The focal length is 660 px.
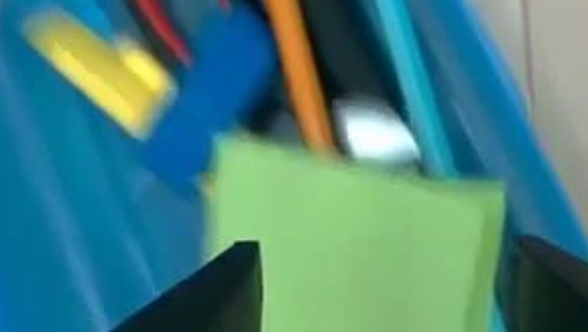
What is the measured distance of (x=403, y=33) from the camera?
0.165 m

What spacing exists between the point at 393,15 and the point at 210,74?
5.1 cm

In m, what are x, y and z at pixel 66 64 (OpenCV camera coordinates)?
(-0.068, -0.030, 0.198)

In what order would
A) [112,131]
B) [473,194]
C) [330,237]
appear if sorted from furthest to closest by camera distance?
[112,131]
[330,237]
[473,194]

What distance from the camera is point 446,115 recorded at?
0.179 metres

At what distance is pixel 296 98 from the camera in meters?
0.172

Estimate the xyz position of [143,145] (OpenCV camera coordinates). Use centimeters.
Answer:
(-4.2, -0.6, 18.5)

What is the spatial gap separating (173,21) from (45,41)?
4.0 centimetres

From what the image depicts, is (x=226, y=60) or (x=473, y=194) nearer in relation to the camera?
(x=473, y=194)

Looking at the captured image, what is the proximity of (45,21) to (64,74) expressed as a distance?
1.7cm

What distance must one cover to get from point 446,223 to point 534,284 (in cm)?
4.8

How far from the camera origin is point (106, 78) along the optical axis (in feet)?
0.635

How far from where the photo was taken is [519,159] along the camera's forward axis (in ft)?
0.505

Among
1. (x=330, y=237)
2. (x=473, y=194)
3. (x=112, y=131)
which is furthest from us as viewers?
(x=112, y=131)

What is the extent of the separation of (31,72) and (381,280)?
0.433 ft

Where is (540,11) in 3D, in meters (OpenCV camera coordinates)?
(0.065, -0.041, 0.170)

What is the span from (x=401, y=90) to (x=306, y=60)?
26 millimetres

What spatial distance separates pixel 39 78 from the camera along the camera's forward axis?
0.211m

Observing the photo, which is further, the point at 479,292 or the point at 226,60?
the point at 226,60

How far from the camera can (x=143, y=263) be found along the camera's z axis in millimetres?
202

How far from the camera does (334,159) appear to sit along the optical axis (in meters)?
0.163

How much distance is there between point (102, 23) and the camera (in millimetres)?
204
